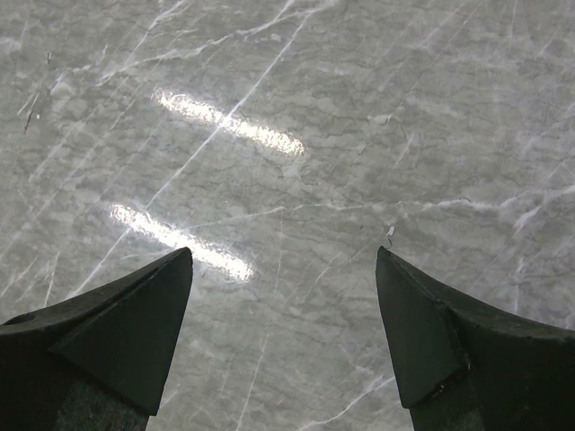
Query: what depth is point [191, 409] at
a. 647 millimeters
b. 294 millimeters
Result: b. 294 millimeters
Query: Does the camera see point [452, 145] from a shorter distance than point [106, 362]?
a. Yes
b. No
Result: b. No
Query: What's the distance between point [39, 204] and point [452, 145]?
a. 677 millimeters
b. 357 millimeters
Result: b. 357 millimeters
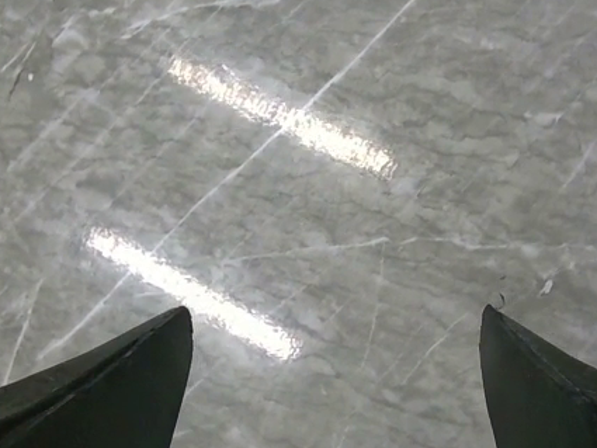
Query: what depth is point [368, 177] at
a. 598 millimeters
b. 292 millimeters
Result: b. 292 millimeters
Query: Does the camera see point [266, 407] from a shorter distance than point [136, 391]?
a. No
b. Yes
Result: a. No
Query: What's the distance between point [281, 443] and point [454, 106]?
a. 134 millimeters
b. 201 millimeters
Result: b. 201 millimeters
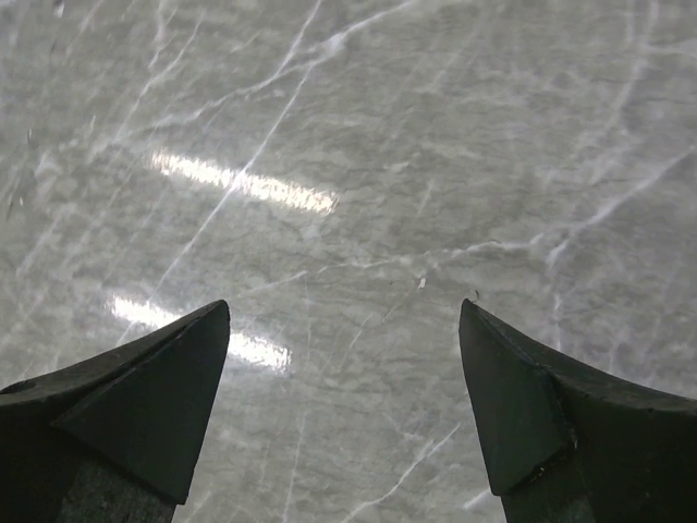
Query: what depth is point [114, 49] at
a. 715 millimeters
b. 338 millimeters
Result: b. 338 millimeters
Query: Does the camera see point [113, 372] from a shorter distance than point [197, 293]?
a. No
b. Yes
Result: b. Yes
Query: What's the distance between point [183, 214] and point [197, 293]?
a. 33 millimeters
b. 62 millimeters
c. 18 millimeters
d. 115 millimeters
Result: b. 62 millimeters
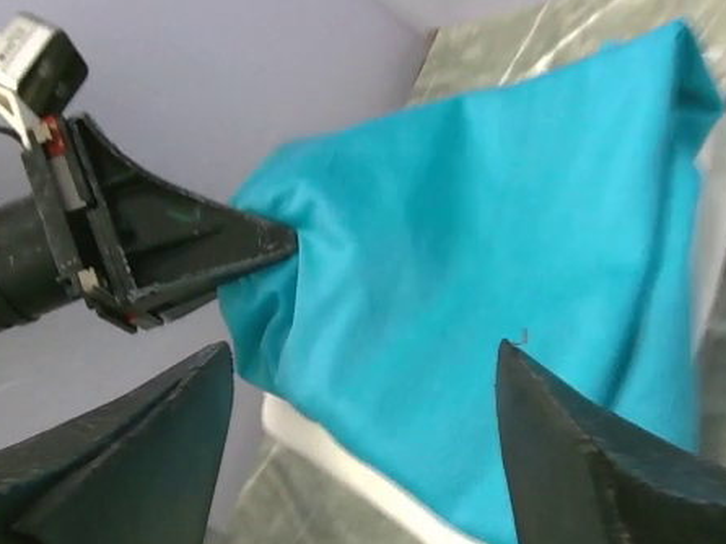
Query: what depth is point [355, 43] at
a. 497 millimeters
b. 832 millimeters
c. 1391 millimeters
Result: a. 497 millimeters
Query: Does the camera see point [640, 381] from a shorter distance than point [306, 31]?
a. Yes
b. No
Result: a. Yes
Query: What's the distance between point [52, 399] and point [640, 381]?
a. 1618 millimeters
b. 398 millimeters
c. 802 millimeters
Result: b. 398 millimeters
